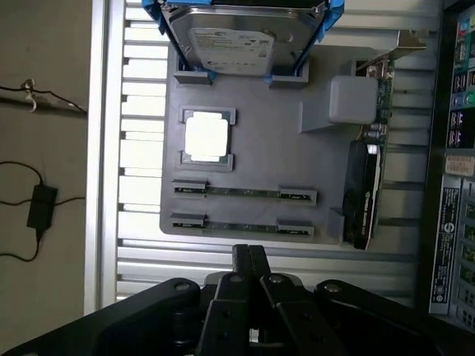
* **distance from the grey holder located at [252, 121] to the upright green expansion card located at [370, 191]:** 0.134 metres.
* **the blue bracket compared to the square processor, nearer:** The blue bracket.
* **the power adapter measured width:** 0.094 metres.
